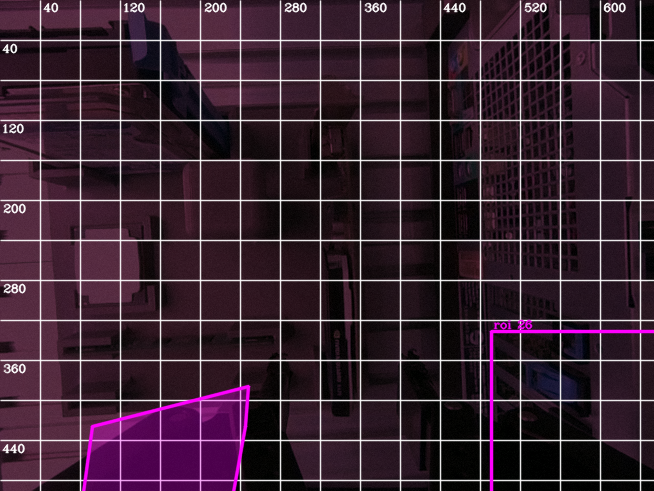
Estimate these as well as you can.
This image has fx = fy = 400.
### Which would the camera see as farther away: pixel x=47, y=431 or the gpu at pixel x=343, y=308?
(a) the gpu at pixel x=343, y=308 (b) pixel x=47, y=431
(b) pixel x=47, y=431

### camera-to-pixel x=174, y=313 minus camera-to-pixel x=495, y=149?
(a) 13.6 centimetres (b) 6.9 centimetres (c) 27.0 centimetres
(b) 6.9 centimetres

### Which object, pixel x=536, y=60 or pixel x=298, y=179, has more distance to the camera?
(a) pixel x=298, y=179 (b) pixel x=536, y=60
(a) pixel x=298, y=179

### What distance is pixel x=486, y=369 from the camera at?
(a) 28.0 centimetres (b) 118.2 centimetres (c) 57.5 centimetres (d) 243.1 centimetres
(a) 28.0 centimetres

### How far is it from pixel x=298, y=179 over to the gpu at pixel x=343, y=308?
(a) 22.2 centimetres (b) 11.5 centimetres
(b) 11.5 centimetres

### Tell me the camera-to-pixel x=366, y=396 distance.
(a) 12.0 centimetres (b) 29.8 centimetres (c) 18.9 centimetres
(b) 29.8 centimetres

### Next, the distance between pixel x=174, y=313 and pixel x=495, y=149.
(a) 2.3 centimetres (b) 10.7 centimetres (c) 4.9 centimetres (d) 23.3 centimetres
(d) 23.3 centimetres

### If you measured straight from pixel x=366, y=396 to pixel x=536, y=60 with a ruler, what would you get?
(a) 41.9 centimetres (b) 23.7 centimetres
(b) 23.7 centimetres

